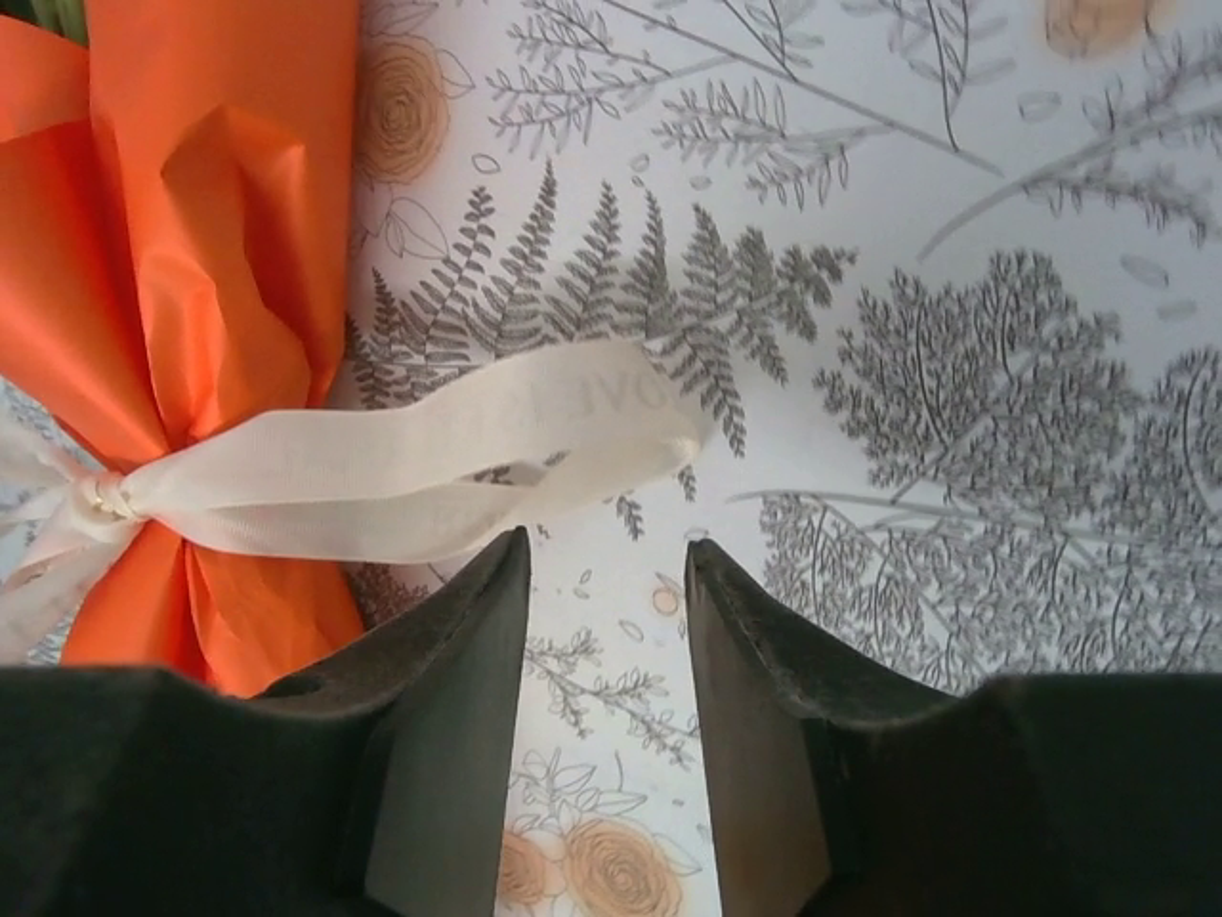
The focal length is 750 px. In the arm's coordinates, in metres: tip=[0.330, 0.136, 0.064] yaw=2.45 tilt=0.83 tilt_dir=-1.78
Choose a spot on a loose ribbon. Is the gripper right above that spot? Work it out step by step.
Loose ribbon: at (421, 469)
Going straight down, the gripper lands at: (698, 501)
Offset right in the image ≈ -0.054 m
Offset up in the image ≈ 0.010 m
Image right, in the arm's axes = (cos(yaw), sin(yaw)) = (cos(2.45), sin(2.45)) = (-0.770, 0.638)
Image up, in the arm's axes = (-sin(yaw), cos(yaw)) = (-0.638, -0.770)
Move = offset right × image right + offset up × image up = -0.054 × (-0.770, 0.638) + 0.010 × (-0.638, -0.770) = (0.035, -0.042) m
New position = tip + move = (0.330, 0.136) + (0.035, -0.042) = (0.365, 0.094) m
Distance to move = √(0.035² + (-0.042)²) = 0.055 m
Lined up (within 0.02 m)? 0.055 ≥ 0.02, so no
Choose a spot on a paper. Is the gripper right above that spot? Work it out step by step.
Paper: at (191, 230)
Going straight down, the gripper lands at: (698, 501)
Offset right in the image ≈ -0.102 m
Offset up in the image ≈ 0.066 m
Image right, in the arm's axes = (cos(yaw), sin(yaw)) = (cos(2.45), sin(2.45)) = (-0.770, 0.638)
Image up, in the arm's axes = (-sin(yaw), cos(yaw)) = (-0.638, -0.770)
Move = offset right × image right + offset up × image up = -0.102 × (-0.770, 0.638) + 0.066 × (-0.638, -0.770) = (0.036, -0.116) m
New position = tip + move = (0.330, 0.136) + (0.036, -0.116) = (0.366, 0.020) m
Distance to move = √(0.036² + (-0.116)²) = 0.121 m
Lined up (within 0.02 m)? 0.121 ≥ 0.02, so no
